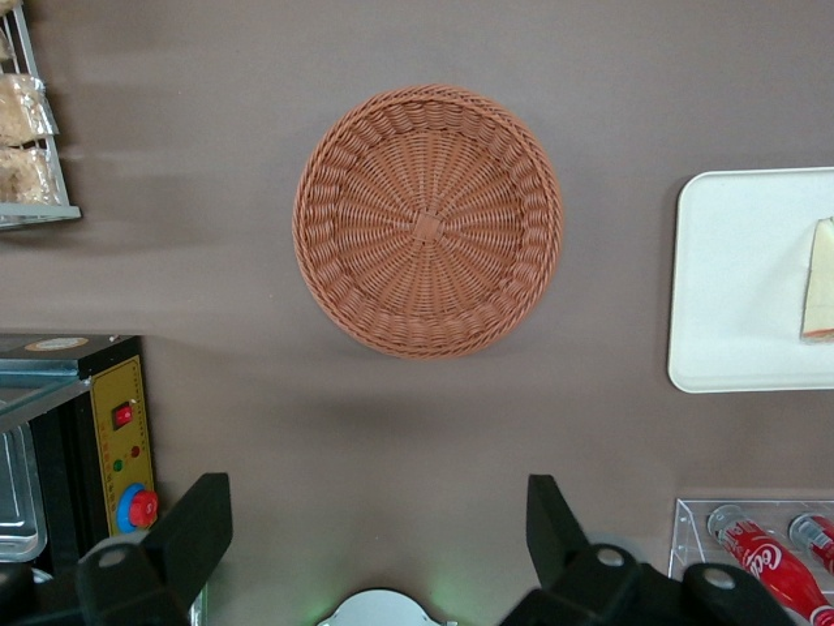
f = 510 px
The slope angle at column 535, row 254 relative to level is 59°.
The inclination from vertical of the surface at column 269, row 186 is 90°.
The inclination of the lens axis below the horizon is 79°.
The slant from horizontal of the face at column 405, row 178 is 3°.
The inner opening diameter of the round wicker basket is 11 inches.
